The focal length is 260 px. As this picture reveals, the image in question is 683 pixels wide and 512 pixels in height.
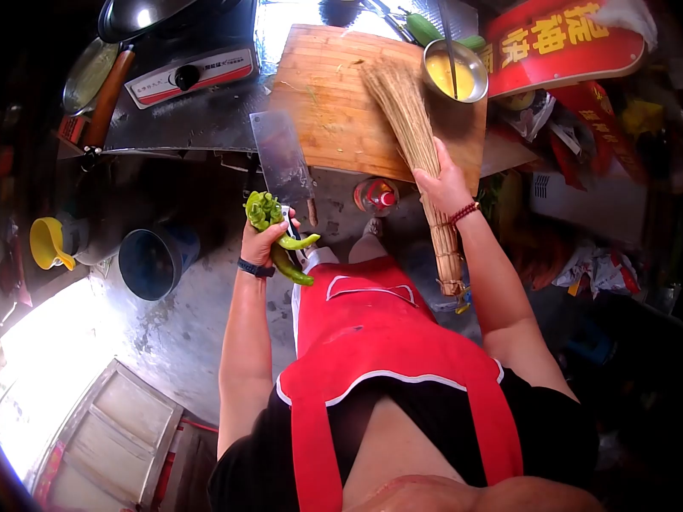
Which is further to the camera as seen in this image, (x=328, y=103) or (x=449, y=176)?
(x=328, y=103)

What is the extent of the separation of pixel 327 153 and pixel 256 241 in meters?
0.21

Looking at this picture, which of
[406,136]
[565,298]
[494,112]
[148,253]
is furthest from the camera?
[565,298]

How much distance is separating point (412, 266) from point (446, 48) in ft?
3.02

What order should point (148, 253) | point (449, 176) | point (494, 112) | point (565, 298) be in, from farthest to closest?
point (565, 298) > point (148, 253) > point (494, 112) > point (449, 176)

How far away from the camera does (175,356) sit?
1331 mm

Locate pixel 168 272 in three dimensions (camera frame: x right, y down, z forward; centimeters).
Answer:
(-84.4, 7.8, 107.1)

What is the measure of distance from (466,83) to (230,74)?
484mm

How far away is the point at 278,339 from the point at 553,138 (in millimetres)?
1649

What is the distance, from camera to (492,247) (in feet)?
1.13

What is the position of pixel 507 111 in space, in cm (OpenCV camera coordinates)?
(49.3, -44.2, 57.9)

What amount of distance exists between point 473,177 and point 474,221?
8.89 inches

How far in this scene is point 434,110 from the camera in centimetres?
47.2

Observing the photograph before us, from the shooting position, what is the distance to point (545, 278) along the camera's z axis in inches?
53.63

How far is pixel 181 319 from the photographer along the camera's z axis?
1.26 m

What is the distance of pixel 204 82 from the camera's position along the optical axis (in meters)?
0.37

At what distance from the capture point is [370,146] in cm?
48.3

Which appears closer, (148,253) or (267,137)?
(267,137)

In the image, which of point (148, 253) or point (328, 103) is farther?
point (148, 253)

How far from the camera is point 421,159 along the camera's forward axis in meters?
0.41

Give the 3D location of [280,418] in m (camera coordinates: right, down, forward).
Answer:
(-0.060, 0.156, 0.211)

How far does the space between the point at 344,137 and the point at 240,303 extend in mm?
362

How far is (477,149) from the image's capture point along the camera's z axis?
501 millimetres
